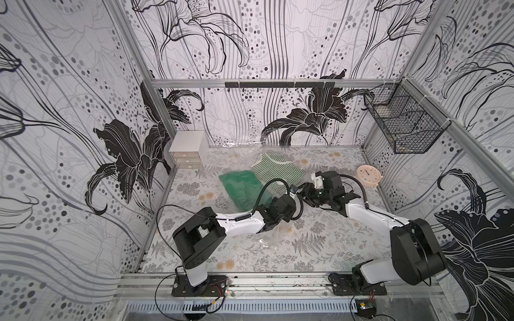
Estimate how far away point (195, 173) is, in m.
1.108
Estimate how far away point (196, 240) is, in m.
0.483
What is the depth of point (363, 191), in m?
0.668
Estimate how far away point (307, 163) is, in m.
1.151
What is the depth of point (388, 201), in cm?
103.7
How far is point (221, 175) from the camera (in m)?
1.102
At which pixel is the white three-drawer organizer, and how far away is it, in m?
(188, 149), 1.025 m
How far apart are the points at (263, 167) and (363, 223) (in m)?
0.645
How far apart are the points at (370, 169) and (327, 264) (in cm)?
57.7
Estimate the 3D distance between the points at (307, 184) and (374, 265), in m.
0.350
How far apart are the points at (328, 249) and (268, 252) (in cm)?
25.8
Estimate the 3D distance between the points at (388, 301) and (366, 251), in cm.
17.7
